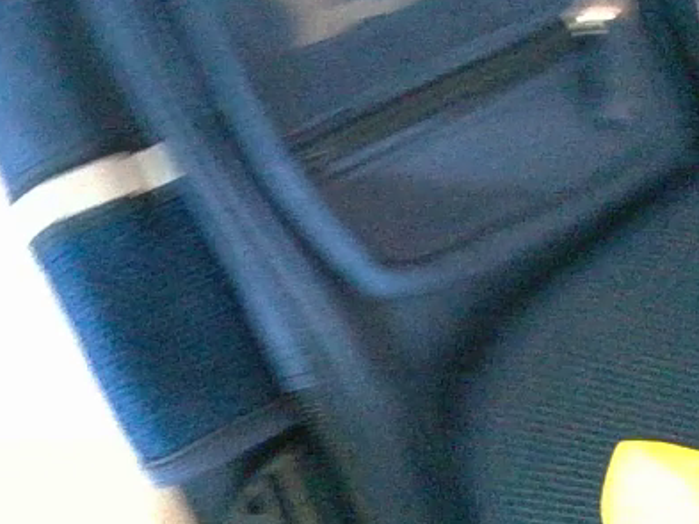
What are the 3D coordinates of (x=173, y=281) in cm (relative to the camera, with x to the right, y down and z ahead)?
(-4.5, 0.5, 17.7)

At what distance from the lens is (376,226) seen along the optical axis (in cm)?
17.2

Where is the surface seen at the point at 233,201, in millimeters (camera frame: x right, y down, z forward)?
(-28, -15, 169)

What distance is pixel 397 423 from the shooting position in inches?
7.05

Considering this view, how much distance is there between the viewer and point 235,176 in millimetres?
169

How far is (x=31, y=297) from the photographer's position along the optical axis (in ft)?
0.644

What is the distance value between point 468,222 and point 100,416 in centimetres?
11.8

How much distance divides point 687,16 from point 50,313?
0.675ft

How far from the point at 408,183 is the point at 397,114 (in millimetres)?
17

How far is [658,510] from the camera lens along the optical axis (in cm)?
8.8

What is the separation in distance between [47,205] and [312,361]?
3.07 inches

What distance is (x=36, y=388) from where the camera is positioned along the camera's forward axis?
195 millimetres

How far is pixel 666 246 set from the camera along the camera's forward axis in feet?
0.643

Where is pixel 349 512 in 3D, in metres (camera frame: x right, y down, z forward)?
(0.000, 0.063, 0.182)

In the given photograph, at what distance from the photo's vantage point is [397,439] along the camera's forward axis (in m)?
0.178

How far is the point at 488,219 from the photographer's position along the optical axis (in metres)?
0.179

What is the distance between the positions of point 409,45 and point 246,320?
3.20 inches

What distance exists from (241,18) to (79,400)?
118 millimetres
